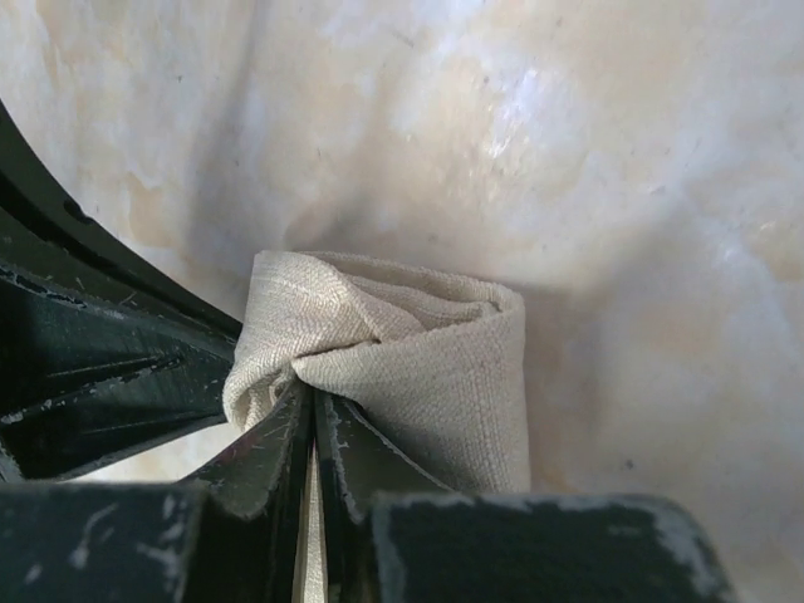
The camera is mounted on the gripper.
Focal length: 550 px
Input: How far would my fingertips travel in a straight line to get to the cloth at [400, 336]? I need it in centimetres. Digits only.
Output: 4.0
